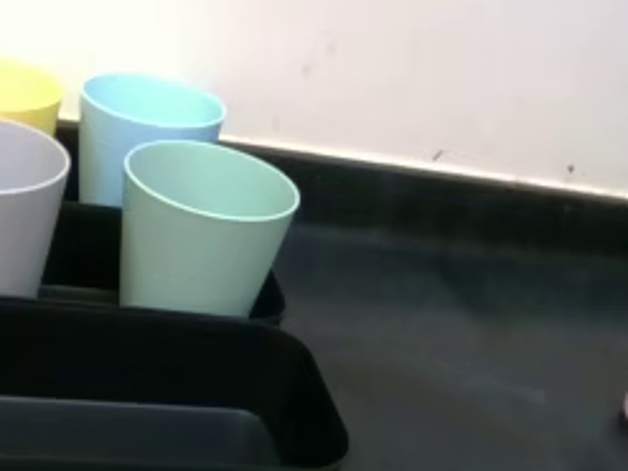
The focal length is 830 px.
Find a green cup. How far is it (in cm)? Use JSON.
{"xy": [204, 258], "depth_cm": 34.9}
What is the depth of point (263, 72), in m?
0.500
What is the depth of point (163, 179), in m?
0.397
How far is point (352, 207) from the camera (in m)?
0.558
